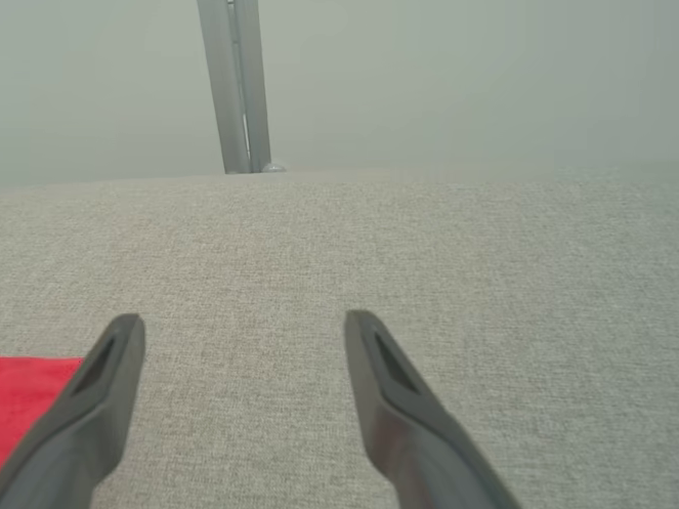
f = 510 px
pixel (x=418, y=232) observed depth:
33 cm
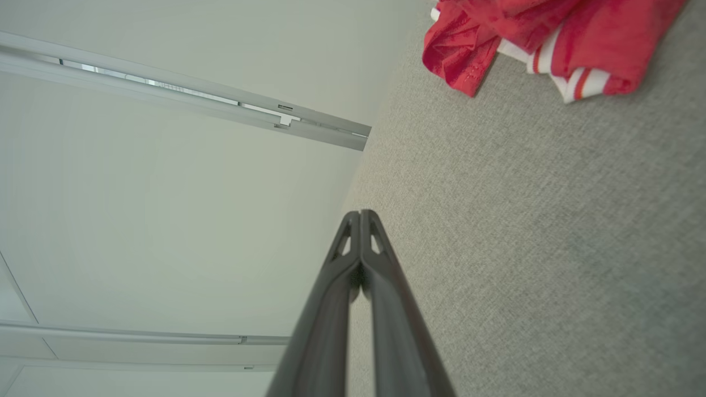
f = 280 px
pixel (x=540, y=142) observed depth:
14 cm
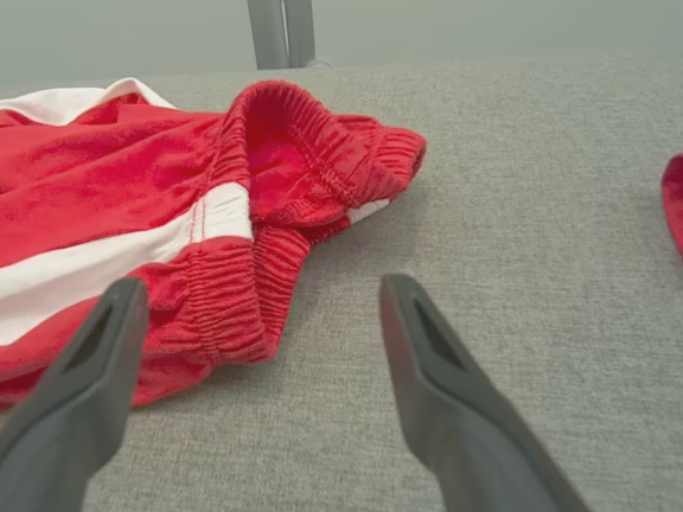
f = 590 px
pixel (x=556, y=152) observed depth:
28 cm
